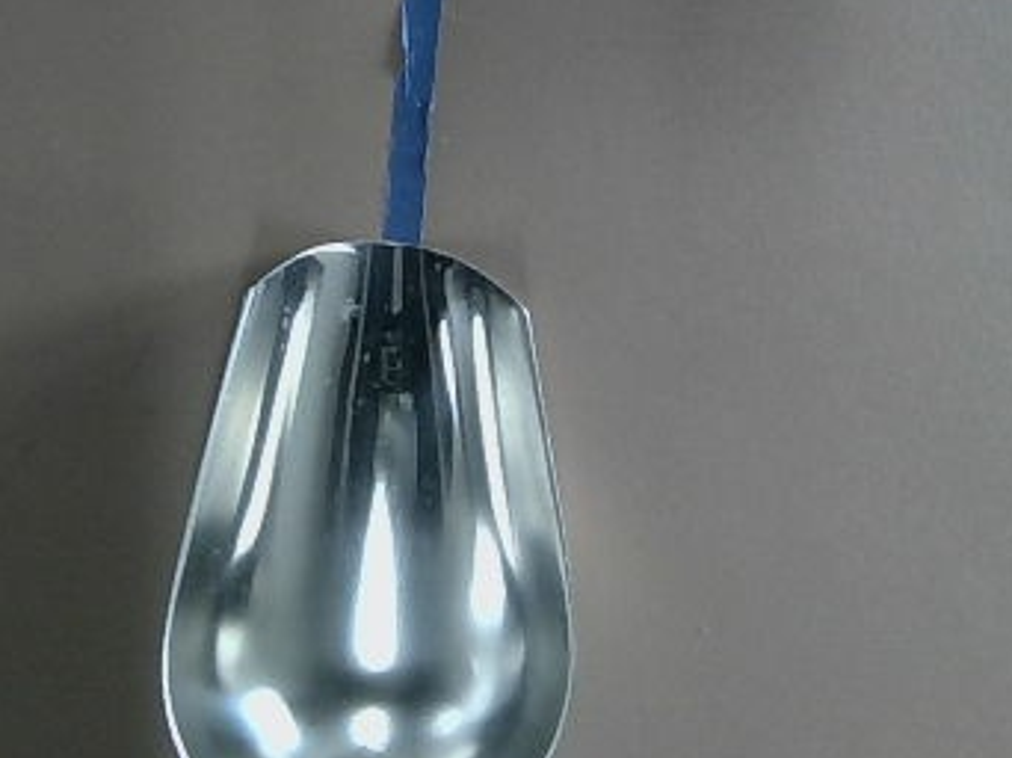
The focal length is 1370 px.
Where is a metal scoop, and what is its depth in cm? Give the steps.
Pixel: (371, 614)
Opposite edges: (167, 624), (566, 624)
Size in the image = 566 − 167 = 399 px
Actual size ≈ 9.7 cm
Distance = focal length × actual size / size in the image = 1370 × 9.7 / 399 = 33.3 cm
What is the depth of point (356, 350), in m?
0.34
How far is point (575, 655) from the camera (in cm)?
36.5
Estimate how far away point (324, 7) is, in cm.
34.8
